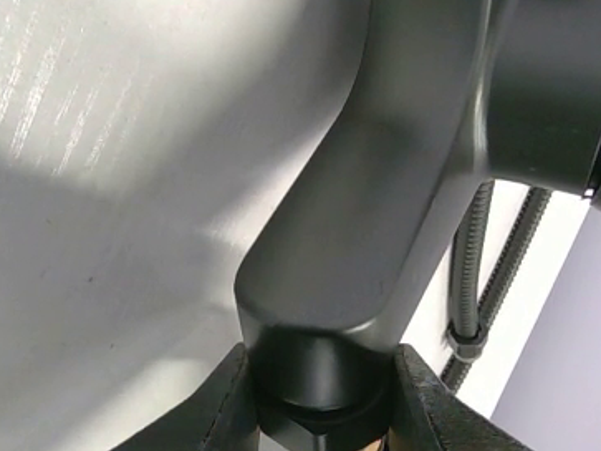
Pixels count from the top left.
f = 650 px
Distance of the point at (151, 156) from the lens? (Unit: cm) Estimated at 12 cm.
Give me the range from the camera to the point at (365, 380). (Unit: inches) About 5 in.
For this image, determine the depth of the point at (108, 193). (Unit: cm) Depth: 12 cm.
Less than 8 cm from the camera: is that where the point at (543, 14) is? nope
